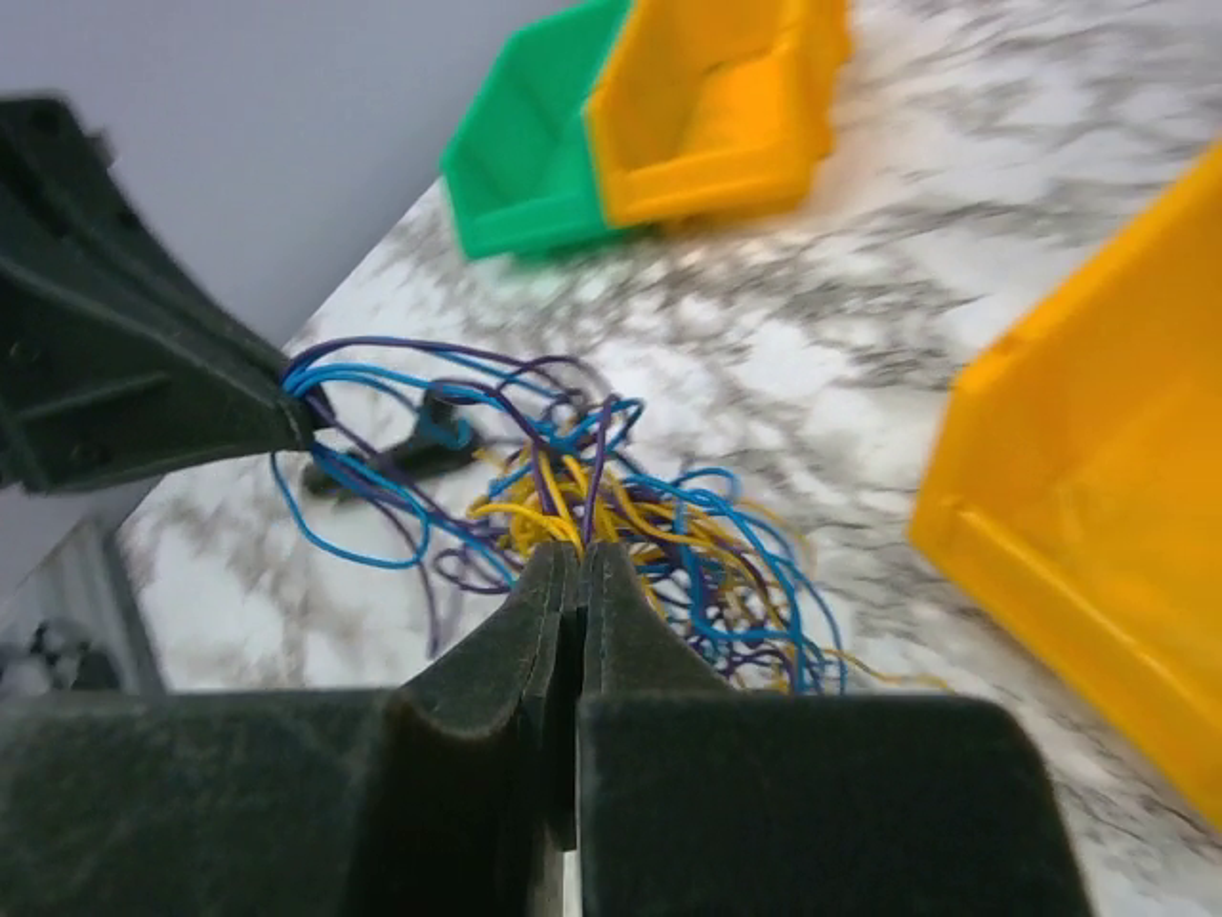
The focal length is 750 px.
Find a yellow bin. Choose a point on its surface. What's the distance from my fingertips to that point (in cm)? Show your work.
Where the fingertips would meet: pixel (585, 561), depth ≈ 14.9 cm
Yellow bin: pixel (711, 100), depth ≈ 50.7 cm
Ahead = object depth - fingertip depth = 50.7 - 14.9 = 35.8 cm
Right of the fingertips ≈ 7.1 cm
Down from the fingertips ≈ -26.6 cm
Distance = sqrt(ahead^2 + right^2 + down^2) = sqrt(35.8^2 + 7.1^2 + (-26.6)^2) = 45.2 cm
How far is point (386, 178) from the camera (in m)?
0.708
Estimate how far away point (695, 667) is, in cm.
8.4
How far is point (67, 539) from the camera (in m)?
0.655
